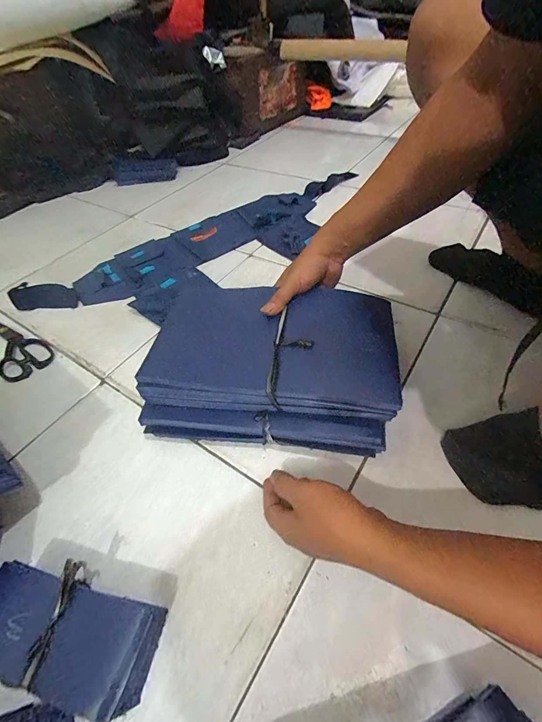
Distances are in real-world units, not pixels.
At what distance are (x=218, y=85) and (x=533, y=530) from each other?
1.41 m

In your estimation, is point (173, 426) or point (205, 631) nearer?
point (205, 631)

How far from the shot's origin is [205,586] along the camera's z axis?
1.108ft

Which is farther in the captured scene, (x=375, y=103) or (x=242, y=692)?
(x=375, y=103)

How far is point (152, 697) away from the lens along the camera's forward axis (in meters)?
0.29

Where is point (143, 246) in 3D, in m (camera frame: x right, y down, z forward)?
(-0.289, -0.259, 0.748)

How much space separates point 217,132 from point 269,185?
29.3 cm

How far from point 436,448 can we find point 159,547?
13.74 inches

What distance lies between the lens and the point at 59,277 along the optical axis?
782 mm

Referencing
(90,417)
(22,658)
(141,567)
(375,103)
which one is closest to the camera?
(22,658)

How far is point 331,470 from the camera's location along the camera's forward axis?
40.7 cm

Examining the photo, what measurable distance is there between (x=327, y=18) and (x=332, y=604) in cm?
169.3

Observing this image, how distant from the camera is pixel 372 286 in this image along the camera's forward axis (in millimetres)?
629

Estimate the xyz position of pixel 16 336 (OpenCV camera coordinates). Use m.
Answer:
(-0.446, -0.042, 0.578)

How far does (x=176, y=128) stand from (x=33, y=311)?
2.525 ft

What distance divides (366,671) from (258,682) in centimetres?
9.6

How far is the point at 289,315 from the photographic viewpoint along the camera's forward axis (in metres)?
0.43

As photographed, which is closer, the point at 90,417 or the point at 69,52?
the point at 90,417

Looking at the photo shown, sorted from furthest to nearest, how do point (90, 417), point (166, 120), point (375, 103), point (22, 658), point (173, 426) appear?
point (375, 103), point (166, 120), point (90, 417), point (173, 426), point (22, 658)

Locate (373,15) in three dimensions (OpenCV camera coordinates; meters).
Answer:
(0.467, -1.572, 1.498)

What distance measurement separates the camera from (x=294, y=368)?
1.281 ft

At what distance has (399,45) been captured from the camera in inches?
43.82

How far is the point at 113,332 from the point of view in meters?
0.59
